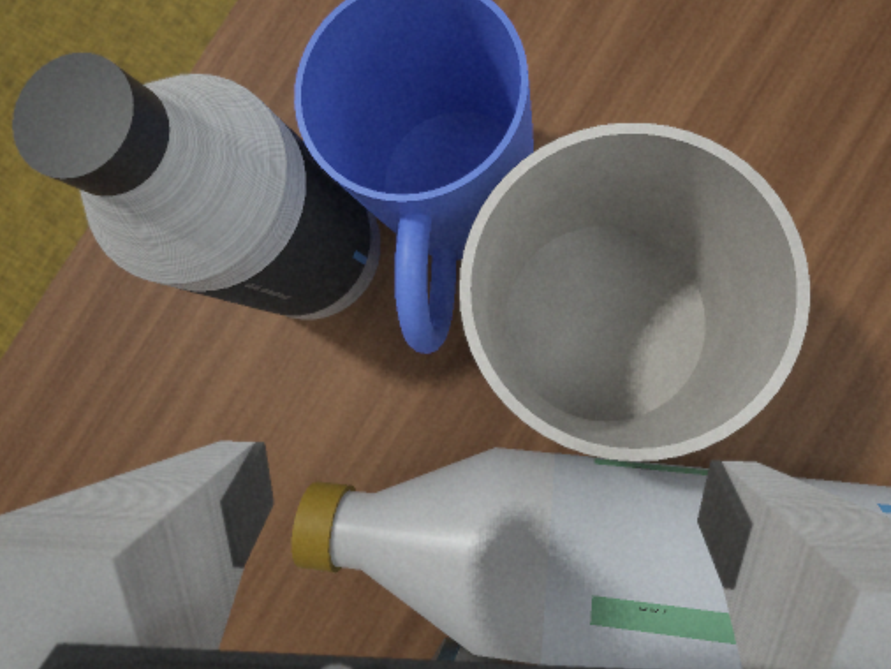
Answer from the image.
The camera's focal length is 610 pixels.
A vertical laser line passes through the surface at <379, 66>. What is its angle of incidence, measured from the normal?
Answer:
Around 89 degrees
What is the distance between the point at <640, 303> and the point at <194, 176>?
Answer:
Around 0.168 m
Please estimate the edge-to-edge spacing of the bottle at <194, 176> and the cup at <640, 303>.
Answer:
Around 0.055 m
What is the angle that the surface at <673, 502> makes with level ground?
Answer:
Around 48 degrees
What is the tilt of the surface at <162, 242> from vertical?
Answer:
Around 35 degrees
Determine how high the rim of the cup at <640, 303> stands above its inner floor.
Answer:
Around 0.090 m
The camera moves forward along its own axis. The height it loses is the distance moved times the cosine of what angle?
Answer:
Around 12 degrees
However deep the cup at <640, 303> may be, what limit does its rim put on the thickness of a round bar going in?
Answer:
Around 0.084 m
